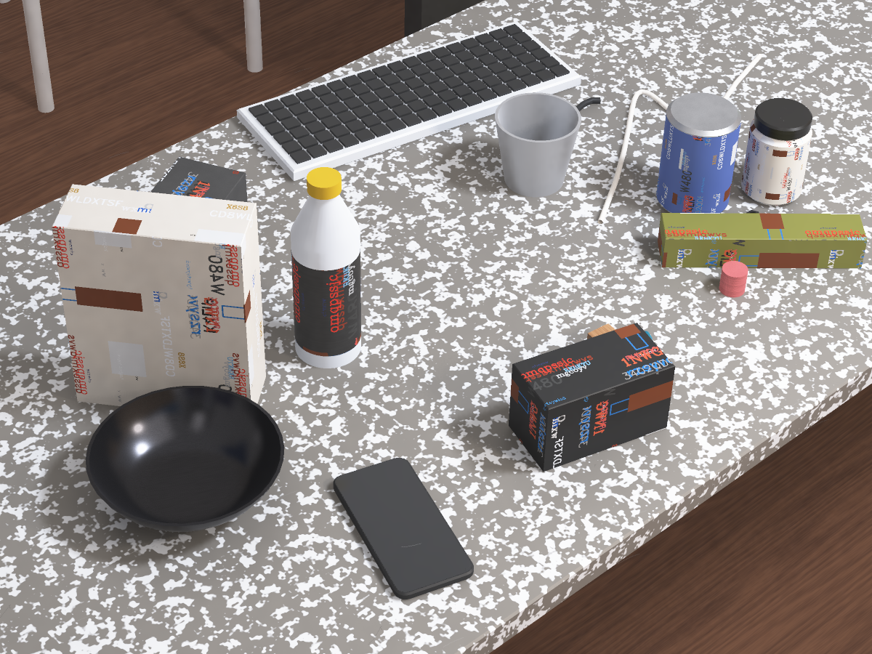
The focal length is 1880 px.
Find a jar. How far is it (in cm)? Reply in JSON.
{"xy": [777, 151], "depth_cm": 187.1}
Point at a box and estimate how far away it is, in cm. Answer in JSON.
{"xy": [761, 240], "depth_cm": 182.2}
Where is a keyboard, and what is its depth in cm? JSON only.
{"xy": [404, 99], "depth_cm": 202.3}
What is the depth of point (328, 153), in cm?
195.2
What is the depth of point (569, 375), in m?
1.613
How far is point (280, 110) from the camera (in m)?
2.004
